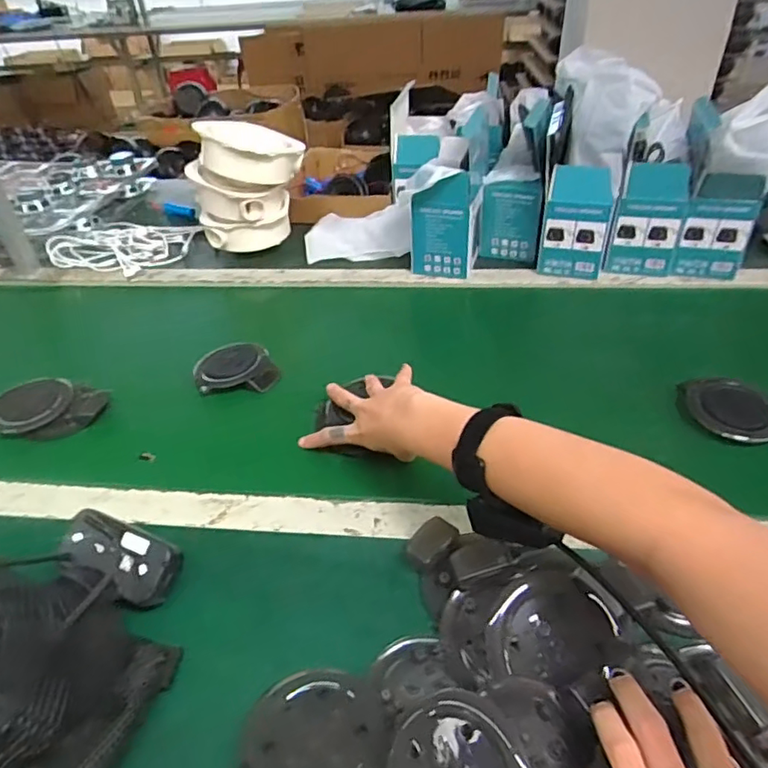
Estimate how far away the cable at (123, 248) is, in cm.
93.8
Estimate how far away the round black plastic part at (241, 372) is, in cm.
67.9
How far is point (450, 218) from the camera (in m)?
0.763
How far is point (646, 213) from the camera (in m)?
0.733
